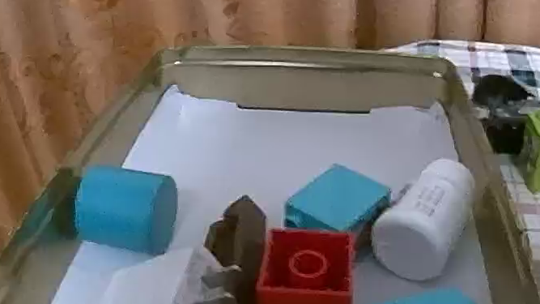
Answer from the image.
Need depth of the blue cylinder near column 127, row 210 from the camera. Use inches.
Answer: It's 8.0 inches away.
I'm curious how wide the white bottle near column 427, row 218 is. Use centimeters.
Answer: The white bottle near column 427, row 218: about 3.4 centimeters.
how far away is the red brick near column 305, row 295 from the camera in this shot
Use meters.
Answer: Depth: 0.156 meters.
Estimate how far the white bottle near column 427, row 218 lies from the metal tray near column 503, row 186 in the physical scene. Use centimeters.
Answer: Approximately 3.7 centimeters.
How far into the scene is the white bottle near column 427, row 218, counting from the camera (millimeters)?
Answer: Looks like 198 millimeters.
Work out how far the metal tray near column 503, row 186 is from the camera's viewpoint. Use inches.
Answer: Approximately 7.9 inches.
